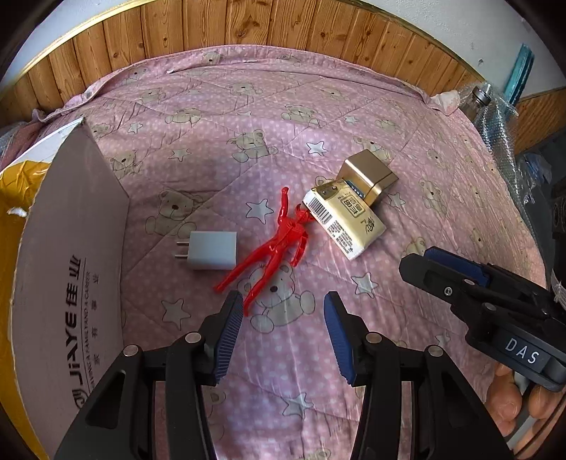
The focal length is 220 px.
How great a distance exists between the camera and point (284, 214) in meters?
0.207

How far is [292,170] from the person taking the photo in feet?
0.809

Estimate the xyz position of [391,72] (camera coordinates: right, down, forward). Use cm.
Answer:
(30.5, -47.1, 41.8)

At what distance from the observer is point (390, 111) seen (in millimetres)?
375

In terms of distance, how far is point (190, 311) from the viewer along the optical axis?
0.548 feet

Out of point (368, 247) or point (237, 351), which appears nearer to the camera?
point (237, 351)

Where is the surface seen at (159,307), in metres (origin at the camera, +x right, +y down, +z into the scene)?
(-0.109, 0.060, 0.163)

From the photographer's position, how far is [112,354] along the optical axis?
0.117 m

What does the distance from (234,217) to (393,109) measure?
0.442 meters

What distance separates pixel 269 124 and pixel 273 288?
228mm

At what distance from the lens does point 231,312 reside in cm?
9.9

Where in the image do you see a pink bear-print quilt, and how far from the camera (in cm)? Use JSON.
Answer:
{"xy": [248, 106], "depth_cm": 29.9}

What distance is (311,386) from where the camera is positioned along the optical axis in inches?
6.04

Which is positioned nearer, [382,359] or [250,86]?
[382,359]

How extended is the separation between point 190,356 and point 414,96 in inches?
29.85

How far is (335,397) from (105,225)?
0.253 meters

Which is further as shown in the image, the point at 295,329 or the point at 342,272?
the point at 342,272

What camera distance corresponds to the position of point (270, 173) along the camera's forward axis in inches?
9.44
